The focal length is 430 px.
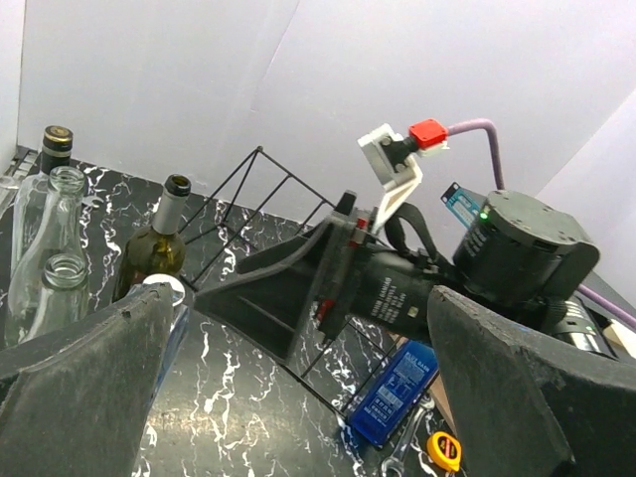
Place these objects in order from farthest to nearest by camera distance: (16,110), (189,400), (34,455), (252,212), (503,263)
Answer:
(252,212), (16,110), (189,400), (503,263), (34,455)

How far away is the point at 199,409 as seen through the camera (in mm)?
595

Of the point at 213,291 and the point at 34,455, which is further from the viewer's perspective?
the point at 213,291

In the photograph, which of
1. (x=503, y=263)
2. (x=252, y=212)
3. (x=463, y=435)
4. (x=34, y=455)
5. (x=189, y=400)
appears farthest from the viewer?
(x=252, y=212)

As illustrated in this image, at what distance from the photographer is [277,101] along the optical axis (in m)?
0.884

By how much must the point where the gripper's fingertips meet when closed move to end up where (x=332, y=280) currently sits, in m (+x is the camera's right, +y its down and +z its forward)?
(0.016, 0.009, 0.137)

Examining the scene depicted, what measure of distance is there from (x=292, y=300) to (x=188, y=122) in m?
0.704

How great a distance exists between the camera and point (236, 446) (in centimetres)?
58.1

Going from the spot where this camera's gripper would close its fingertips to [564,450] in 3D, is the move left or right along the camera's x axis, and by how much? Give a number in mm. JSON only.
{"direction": "right", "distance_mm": 49}

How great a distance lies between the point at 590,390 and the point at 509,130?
42.44 inches

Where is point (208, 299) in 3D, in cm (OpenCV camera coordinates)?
(-7.4, 4.1, 28.7)

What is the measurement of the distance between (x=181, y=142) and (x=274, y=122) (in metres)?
0.201

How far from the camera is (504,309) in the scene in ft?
0.894

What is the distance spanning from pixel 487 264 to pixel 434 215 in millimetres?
921

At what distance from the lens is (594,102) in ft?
3.330

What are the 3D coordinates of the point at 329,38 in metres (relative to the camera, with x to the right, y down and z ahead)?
(0.021, -0.383, 0.824)

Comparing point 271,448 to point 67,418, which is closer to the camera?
point 67,418

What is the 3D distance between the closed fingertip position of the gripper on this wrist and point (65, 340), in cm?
7.5

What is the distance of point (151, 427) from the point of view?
1.794 feet

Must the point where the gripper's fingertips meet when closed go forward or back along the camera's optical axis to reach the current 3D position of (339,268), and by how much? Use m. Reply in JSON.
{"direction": "forward", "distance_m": 0.135}

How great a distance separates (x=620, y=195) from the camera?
0.952 metres

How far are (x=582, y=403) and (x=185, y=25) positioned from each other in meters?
0.853

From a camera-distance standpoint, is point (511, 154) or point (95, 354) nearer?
point (95, 354)

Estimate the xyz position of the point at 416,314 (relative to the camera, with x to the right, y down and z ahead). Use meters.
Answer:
(0.067, 0.051, 0.292)

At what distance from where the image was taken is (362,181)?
104.4 cm

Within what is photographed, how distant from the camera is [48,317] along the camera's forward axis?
0.327 metres
